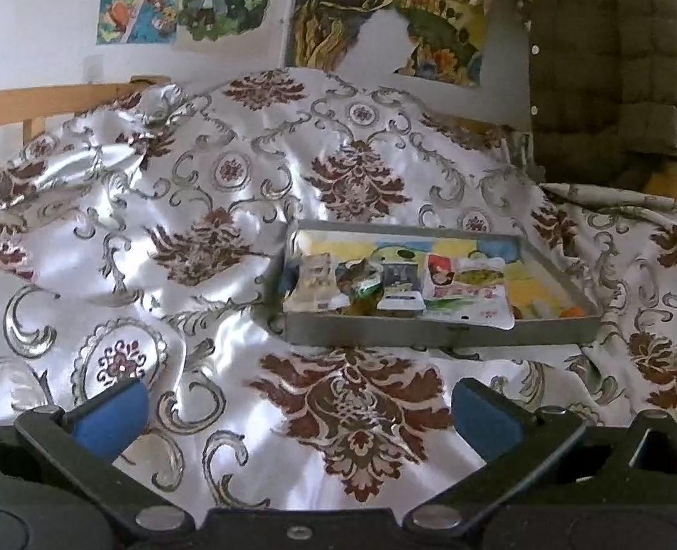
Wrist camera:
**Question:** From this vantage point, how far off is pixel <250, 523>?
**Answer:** 5.8 cm.

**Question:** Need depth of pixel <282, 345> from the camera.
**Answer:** 43.3 cm.

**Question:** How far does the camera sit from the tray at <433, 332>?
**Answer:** 45.6 cm.

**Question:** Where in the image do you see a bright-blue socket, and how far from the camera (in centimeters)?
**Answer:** Not in view.

